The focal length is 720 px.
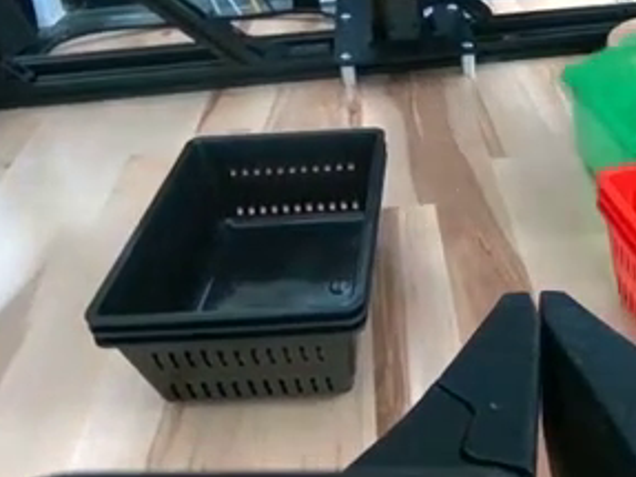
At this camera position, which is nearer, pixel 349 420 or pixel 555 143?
pixel 349 420

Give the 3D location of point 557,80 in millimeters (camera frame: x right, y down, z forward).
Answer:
(203, -134, 580)

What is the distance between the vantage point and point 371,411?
330 mm

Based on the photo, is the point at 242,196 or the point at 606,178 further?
the point at 242,196

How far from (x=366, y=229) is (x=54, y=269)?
21.6 cm

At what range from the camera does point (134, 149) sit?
57.6 cm

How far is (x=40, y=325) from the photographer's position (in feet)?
1.379

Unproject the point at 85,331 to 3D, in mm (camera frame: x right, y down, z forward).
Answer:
(-117, 47, 409)

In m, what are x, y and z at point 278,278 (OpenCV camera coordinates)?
(-0.019, 0.021, 0.404)

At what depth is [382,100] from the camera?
1.936 ft

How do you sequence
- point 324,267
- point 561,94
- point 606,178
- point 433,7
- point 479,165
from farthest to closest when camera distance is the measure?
point 433,7
point 561,94
point 479,165
point 324,267
point 606,178

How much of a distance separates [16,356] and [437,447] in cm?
37.7

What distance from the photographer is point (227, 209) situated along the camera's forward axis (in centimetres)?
44.1

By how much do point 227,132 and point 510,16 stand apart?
29.7 cm

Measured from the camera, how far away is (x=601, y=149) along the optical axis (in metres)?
0.417

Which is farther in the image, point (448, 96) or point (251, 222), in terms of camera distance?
point (448, 96)

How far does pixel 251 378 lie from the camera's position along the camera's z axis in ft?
1.080

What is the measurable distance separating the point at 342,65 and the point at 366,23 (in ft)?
0.215

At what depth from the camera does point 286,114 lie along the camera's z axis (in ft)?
1.947

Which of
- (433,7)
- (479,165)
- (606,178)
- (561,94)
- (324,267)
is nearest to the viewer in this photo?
(606,178)

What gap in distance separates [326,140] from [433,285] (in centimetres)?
10.1

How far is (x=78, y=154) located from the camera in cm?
58.1
